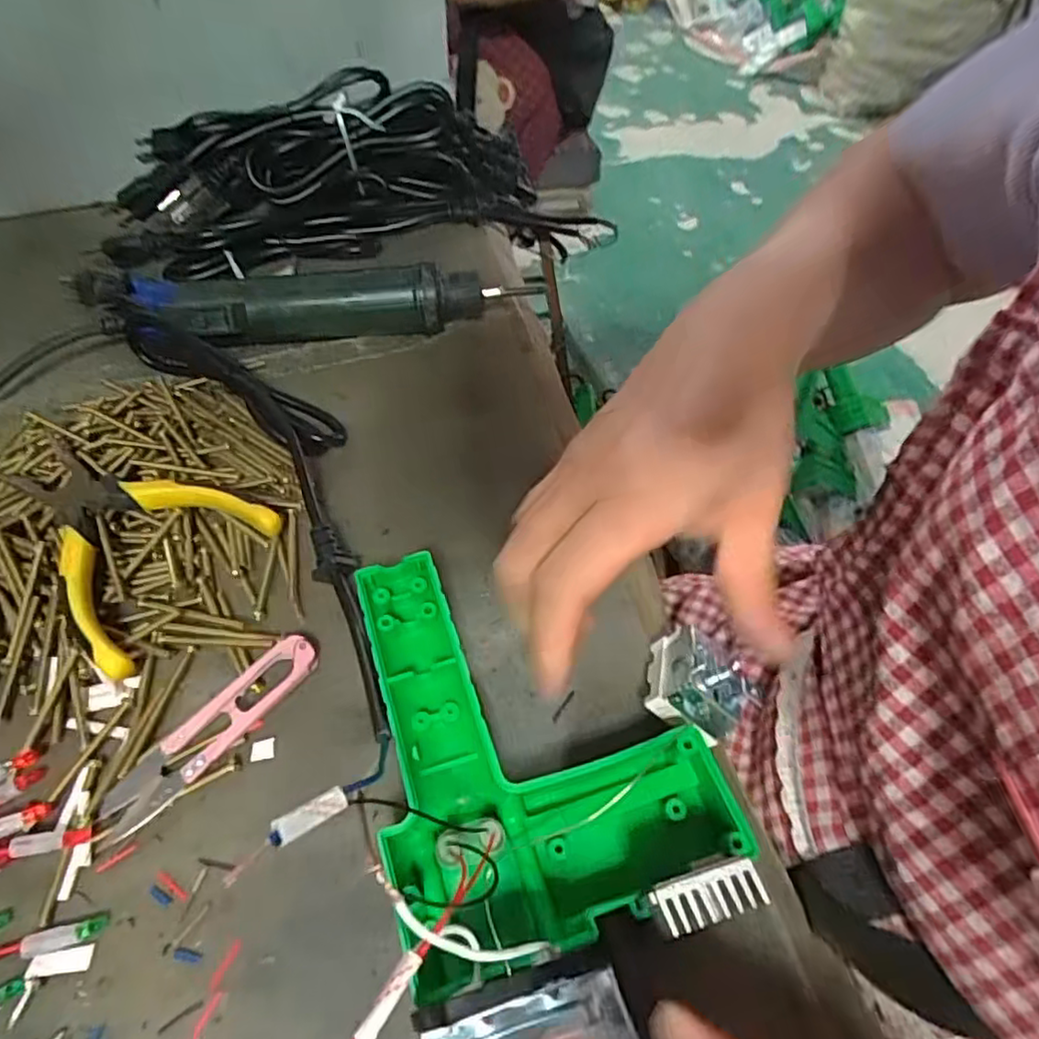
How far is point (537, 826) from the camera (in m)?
0.232
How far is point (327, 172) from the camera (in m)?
0.448
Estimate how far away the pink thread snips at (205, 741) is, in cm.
26.3
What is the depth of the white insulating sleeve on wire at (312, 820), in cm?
17.4
